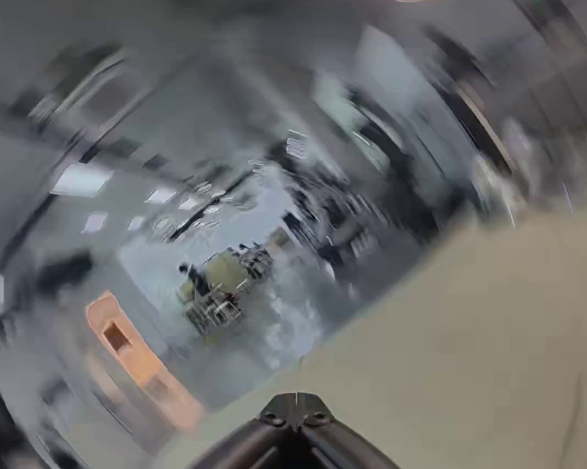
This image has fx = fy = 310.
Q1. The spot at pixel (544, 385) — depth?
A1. Looks like 37.0 centimeters.

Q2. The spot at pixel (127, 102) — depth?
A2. Looks like 320.2 centimeters.

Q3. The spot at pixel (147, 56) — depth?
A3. Looks like 277.2 centimeters.

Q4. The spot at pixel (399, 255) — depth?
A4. Looks like 325.3 centimeters.

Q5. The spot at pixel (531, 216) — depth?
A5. Looks like 87.0 centimeters.

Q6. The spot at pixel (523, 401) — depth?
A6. Looks like 37.7 centimeters.

